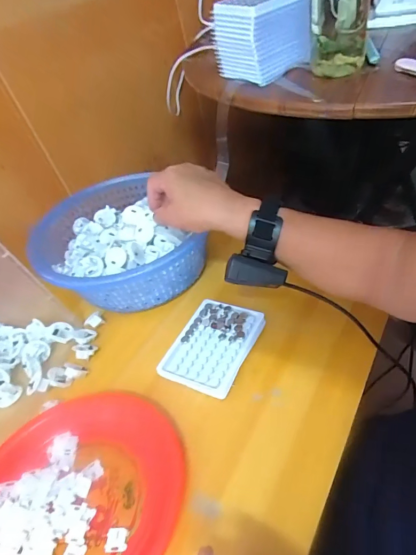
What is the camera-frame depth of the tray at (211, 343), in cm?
46.6
